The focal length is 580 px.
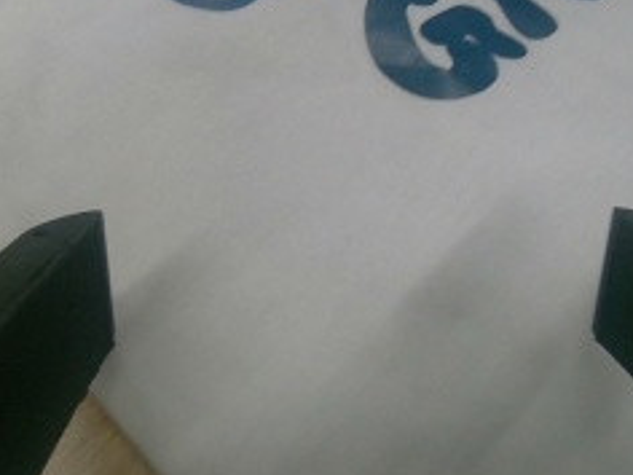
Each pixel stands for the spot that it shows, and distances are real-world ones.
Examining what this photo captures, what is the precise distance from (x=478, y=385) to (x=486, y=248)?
0.028 metres

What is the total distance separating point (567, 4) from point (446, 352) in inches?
4.03

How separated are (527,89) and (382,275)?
0.062m

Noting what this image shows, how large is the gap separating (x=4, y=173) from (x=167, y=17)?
0.179 feet

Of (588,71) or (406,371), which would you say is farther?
(588,71)

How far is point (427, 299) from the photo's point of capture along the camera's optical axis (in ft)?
0.387

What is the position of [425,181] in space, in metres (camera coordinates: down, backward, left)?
(-0.012, -0.129, -0.024)

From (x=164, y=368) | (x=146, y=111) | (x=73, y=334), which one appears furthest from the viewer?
(x=146, y=111)

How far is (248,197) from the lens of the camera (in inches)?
4.84

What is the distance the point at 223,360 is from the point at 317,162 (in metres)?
0.047

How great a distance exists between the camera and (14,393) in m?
0.065

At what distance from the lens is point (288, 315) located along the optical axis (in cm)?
11.4

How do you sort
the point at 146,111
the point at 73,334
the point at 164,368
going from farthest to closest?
the point at 146,111
the point at 164,368
the point at 73,334

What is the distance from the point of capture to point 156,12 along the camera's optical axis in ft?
0.462

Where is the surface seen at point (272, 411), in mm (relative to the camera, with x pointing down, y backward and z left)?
(31, -107, 8)

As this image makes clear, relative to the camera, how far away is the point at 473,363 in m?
0.114

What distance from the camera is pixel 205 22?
0.141 m

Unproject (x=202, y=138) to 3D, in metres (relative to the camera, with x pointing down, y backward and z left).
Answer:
(-0.022, -0.128, 0.025)

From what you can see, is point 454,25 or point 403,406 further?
point 454,25

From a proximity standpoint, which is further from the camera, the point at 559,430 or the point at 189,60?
the point at 189,60

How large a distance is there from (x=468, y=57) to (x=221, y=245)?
7.8 centimetres

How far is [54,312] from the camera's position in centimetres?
7.4

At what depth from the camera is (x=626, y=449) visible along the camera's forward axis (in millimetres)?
110
